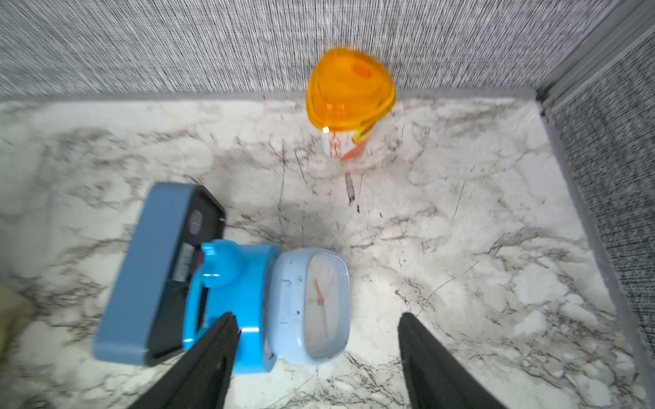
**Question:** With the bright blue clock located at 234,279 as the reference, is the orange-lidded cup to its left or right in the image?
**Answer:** Right

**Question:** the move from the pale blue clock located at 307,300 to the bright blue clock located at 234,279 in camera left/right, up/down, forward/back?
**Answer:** 0.057 metres left; 0.022 metres up; 0.016 metres back

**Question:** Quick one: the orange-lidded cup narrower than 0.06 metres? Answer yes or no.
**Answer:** No

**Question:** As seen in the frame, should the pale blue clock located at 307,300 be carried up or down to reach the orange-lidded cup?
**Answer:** Up

